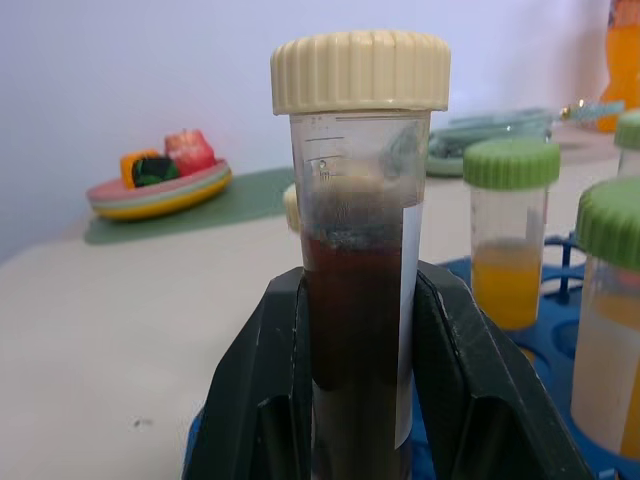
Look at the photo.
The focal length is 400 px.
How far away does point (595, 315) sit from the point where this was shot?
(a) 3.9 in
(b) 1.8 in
(a)
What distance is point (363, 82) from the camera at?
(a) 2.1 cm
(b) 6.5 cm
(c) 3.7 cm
(b)
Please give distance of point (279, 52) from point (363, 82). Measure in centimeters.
1.8 cm
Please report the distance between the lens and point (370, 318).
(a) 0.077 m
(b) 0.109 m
(a)
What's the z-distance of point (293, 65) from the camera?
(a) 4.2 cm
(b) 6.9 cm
(b)
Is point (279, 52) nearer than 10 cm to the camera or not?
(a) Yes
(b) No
(a)
